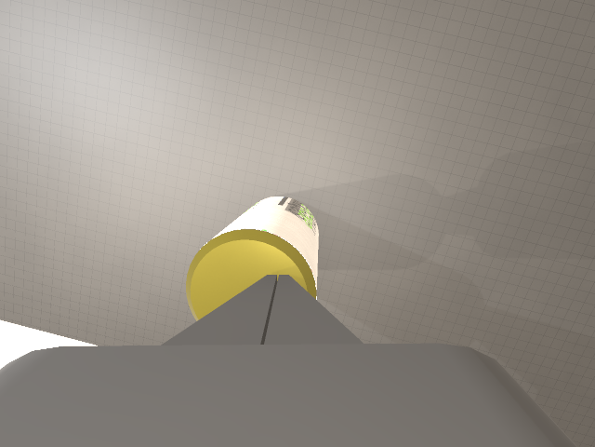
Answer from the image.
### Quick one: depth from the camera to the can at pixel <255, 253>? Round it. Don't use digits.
fifteen centimetres

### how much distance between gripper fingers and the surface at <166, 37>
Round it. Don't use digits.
twenty-two centimetres

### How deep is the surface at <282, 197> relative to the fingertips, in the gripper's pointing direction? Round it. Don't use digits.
eleven centimetres

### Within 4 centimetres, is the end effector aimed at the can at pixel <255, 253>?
yes

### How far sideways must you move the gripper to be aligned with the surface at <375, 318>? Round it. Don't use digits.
right by eight centimetres

